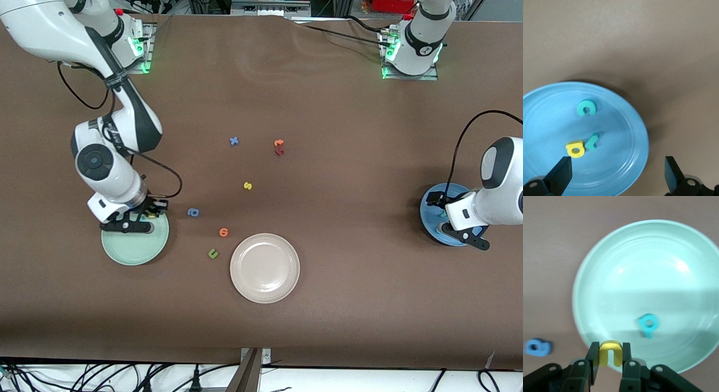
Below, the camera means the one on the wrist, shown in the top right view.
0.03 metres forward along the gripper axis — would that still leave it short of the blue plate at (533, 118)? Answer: yes
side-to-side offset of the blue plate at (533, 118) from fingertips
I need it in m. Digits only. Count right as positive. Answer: -0.117
